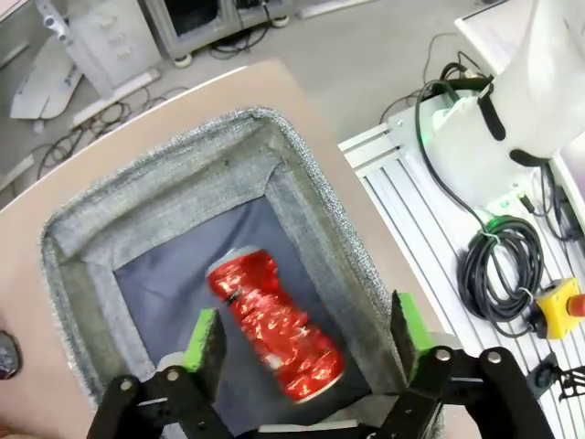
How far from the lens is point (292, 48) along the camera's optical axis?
1373mm

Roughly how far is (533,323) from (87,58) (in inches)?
59.28

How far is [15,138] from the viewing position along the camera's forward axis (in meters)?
1.209

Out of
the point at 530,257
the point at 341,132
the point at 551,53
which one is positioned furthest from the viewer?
the point at 341,132

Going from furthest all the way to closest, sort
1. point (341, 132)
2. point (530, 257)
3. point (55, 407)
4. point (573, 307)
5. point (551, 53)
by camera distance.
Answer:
1. point (341, 132)
2. point (530, 257)
3. point (573, 307)
4. point (55, 407)
5. point (551, 53)

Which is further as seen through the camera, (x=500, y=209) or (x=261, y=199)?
(x=500, y=209)

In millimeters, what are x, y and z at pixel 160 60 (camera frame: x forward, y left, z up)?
(1270, 591, 730)

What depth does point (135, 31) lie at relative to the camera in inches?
40.75

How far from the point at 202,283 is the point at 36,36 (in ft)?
7.221

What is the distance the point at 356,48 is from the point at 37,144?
158.1 cm

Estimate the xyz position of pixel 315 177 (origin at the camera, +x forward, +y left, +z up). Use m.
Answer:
(0.218, -0.015, 0.031)

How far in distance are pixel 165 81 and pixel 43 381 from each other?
1.338m

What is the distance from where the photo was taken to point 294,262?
0.931 feet

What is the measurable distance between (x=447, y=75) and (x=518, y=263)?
0.334 metres

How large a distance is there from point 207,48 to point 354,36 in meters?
0.700

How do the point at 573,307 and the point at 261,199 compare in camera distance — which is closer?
the point at 261,199

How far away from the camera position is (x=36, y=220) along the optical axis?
291mm

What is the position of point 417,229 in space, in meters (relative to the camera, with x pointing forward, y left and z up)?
(0.439, -0.173, -0.006)

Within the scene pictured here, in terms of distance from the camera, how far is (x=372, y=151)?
1.502 feet

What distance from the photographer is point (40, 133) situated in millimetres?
1214

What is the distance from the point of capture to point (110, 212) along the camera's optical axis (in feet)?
0.777

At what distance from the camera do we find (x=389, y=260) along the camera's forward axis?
293mm

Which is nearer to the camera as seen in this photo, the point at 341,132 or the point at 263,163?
the point at 263,163
